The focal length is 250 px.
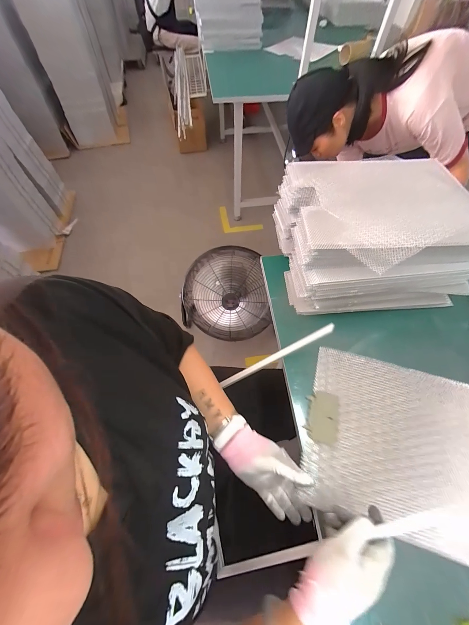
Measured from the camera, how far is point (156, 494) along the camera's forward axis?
0.807 feet

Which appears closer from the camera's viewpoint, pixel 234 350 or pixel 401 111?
pixel 401 111

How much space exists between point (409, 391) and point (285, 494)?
0.307 meters

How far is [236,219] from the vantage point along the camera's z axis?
1774 millimetres

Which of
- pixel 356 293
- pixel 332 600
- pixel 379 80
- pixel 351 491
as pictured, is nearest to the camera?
pixel 332 600

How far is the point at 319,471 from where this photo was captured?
421 mm

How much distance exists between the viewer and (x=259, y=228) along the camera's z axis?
1736mm

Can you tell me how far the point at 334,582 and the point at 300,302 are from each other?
42.6cm

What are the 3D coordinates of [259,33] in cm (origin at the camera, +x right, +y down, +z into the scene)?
(13.3, -146.1, 130.8)

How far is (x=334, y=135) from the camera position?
0.766 metres

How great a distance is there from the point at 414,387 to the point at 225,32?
1.832 m

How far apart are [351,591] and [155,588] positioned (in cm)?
22.1

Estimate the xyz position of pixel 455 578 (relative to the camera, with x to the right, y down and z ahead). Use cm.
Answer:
(32.9, 39.6, 37.2)

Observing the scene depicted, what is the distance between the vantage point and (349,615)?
0.283 meters

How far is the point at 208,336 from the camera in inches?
47.58

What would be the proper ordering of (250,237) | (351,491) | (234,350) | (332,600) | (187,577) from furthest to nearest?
1. (250,237)
2. (234,350)
3. (351,491)
4. (332,600)
5. (187,577)

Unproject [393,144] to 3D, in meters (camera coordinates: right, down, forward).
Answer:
(0.545, -0.576, 0.857)

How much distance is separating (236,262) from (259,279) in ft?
0.410

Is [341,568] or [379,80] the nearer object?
[341,568]

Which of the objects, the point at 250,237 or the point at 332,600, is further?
the point at 250,237

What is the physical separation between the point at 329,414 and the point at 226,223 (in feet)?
5.165

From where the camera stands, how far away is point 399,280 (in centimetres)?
48.4

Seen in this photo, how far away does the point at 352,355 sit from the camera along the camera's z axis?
0.512m
